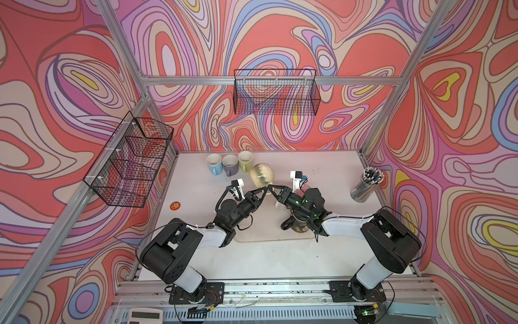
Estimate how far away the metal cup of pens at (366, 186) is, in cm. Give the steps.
Physical size ≈ 19.3 cm
Edges: (356, 202), (377, 169)
Size in the image = sqrt((377 - 356)^2 + (202 - 169)^2) = 39 px
Focal length ≈ 200 px
Distance = focal length * physical size / size in the image = 200 * 19.3 / 39 = 99.0 cm
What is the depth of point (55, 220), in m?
0.54
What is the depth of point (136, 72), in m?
0.86
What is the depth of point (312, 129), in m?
1.15
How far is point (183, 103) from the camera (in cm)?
101.5
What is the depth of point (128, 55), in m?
0.81
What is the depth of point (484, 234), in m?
0.59
